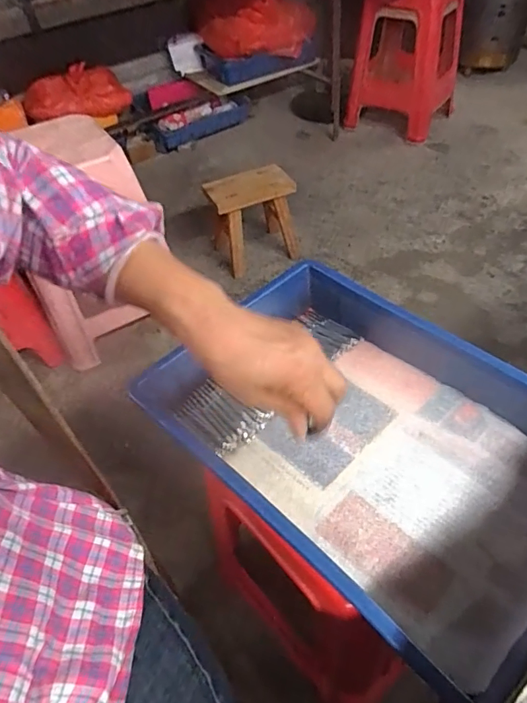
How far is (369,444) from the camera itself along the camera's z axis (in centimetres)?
48.9

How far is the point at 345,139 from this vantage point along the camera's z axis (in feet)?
6.225

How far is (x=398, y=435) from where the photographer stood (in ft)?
1.608

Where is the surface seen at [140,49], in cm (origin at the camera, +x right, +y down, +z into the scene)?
(-43.5, -108.2, 185.4)

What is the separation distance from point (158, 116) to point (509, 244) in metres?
1.311

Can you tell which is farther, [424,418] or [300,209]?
[300,209]

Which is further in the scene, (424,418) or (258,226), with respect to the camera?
(258,226)

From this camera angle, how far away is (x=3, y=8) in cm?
123.2

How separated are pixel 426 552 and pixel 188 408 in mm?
291

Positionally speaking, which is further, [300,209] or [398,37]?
[398,37]

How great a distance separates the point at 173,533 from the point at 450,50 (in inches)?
73.88

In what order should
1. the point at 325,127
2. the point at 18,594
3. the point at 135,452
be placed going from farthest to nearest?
the point at 325,127 > the point at 135,452 > the point at 18,594

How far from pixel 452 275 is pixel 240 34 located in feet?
3.744

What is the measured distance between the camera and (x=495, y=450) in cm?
46.1

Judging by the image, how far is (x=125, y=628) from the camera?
333 millimetres

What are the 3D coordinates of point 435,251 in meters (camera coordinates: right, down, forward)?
(0.527, -0.295, 1.414)

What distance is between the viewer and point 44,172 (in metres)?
0.344

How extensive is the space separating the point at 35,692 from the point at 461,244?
1462mm

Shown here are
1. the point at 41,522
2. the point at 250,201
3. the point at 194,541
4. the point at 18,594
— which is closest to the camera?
the point at 18,594

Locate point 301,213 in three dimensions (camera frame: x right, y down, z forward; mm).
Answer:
(135, -451, 1612)

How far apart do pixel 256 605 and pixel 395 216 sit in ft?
4.207

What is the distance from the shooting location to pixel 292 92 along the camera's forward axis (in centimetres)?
219.7

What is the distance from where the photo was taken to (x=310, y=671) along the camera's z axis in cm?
61.6
